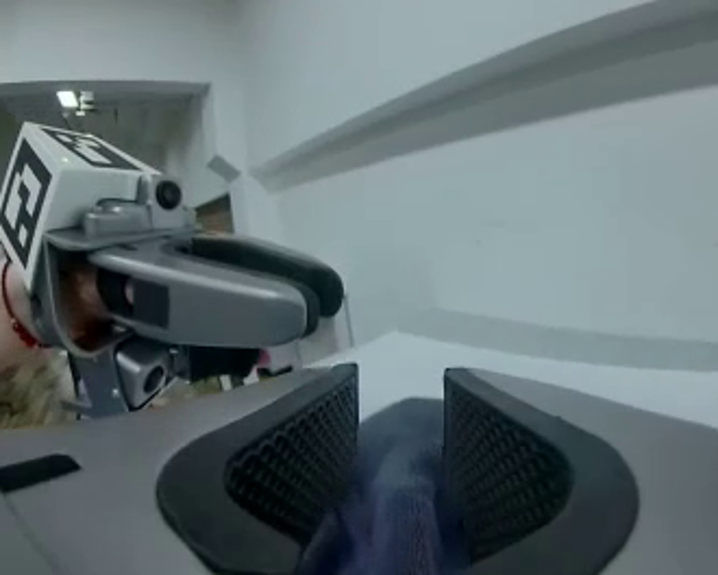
(1) Estimate the true distance between the surface at (x=479, y=245) and the surface at (x=684, y=292).
Solution: The vector from the surface at (x=479, y=245) to the surface at (x=684, y=292) has a length of 58.4 cm.
(2) Please tell me whether the surface at (x=479, y=245) or the surface at (x=571, y=33) is farther from the camera.
Solution: Seen from the camera, of the surface at (x=479, y=245) and the surface at (x=571, y=33) the further one is the surface at (x=479, y=245).
(3) the depth at the surface at (x=494, y=90)?
Solution: Relative to the camera, the surface at (x=494, y=90) sits at a depth of 76.3 cm.
(4) Please determine whether the surface at (x=414, y=273) is closer to the camera than the surface at (x=684, y=292). (yes/no)
Solution: No.
(5) How far apart are the surface at (x=571, y=33) and the surface at (x=236, y=179) in real space, point to point?
Solution: The 3D distance between the surface at (x=571, y=33) and the surface at (x=236, y=179) comes to 220.6 cm.
